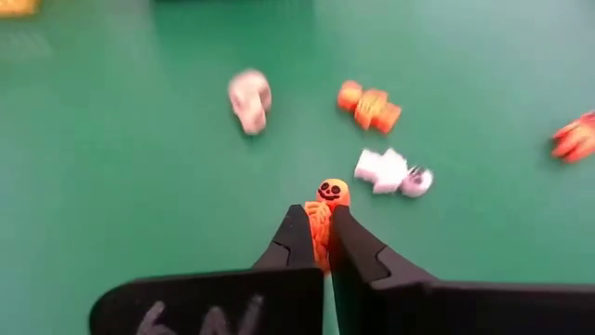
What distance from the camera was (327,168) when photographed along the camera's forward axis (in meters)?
0.16

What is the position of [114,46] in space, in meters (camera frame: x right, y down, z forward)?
(-0.125, -0.082, 0.201)

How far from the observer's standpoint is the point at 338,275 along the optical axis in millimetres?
83

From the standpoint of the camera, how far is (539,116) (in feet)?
0.61

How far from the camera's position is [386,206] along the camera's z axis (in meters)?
0.15

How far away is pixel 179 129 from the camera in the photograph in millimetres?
172

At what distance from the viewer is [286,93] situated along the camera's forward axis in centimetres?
18.9

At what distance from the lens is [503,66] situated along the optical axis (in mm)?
209

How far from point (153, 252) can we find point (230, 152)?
63 mm

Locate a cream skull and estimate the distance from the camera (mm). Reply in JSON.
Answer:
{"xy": [249, 99], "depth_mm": 154}

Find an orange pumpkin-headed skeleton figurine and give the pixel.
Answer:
(326, 197)

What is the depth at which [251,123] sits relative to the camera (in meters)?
0.16

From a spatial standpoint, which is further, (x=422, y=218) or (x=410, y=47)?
(x=410, y=47)

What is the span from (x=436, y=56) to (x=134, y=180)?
0.688 ft

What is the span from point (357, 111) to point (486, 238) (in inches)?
3.66

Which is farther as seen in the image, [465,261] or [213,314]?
[465,261]

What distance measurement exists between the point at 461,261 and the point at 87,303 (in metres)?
0.17

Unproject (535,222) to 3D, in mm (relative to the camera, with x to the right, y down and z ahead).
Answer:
(121, 28, 153)
